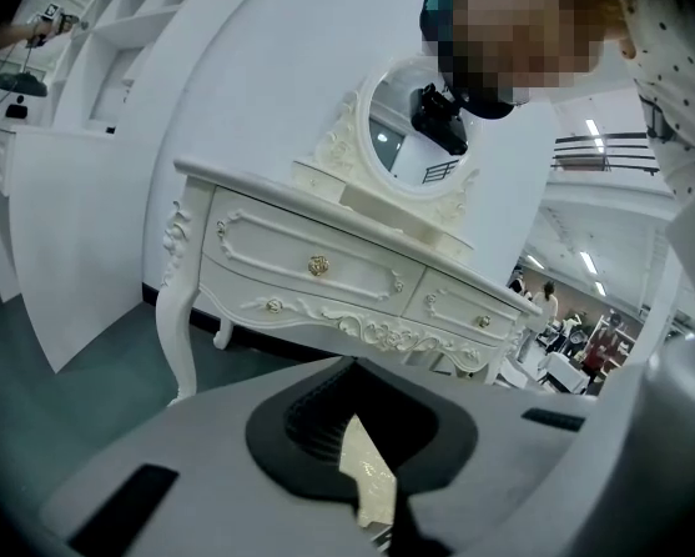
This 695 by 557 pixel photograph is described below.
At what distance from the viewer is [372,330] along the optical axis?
1.227 feet

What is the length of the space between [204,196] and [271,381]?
309 mm

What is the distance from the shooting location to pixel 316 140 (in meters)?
0.556

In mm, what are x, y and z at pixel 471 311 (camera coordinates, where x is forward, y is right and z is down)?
(387, 284, 80)

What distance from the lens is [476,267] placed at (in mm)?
810

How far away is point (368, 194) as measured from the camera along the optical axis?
0.531 metres

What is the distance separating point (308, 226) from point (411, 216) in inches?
16.60

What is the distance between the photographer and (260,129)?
1.709 feet

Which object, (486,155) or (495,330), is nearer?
(495,330)

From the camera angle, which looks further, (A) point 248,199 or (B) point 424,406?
(A) point 248,199

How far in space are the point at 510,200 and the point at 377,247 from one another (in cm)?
92.8

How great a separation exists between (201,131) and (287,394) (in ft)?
2.932

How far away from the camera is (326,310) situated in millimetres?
338

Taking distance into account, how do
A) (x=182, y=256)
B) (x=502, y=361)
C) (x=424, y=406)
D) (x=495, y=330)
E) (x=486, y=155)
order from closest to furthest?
(x=424, y=406) → (x=182, y=256) → (x=495, y=330) → (x=502, y=361) → (x=486, y=155)

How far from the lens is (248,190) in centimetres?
23.2

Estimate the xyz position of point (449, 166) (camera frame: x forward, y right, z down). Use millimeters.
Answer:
(641, 422, -459)

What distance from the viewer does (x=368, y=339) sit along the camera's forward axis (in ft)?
1.252

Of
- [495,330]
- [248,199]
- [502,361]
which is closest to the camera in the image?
[248,199]

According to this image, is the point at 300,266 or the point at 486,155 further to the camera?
the point at 486,155

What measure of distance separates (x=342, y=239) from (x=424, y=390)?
0.812ft

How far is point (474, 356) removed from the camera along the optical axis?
427mm

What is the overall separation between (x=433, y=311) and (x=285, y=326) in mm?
303

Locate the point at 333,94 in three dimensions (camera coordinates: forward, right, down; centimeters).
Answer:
(49.5, -5.5, -64.8)
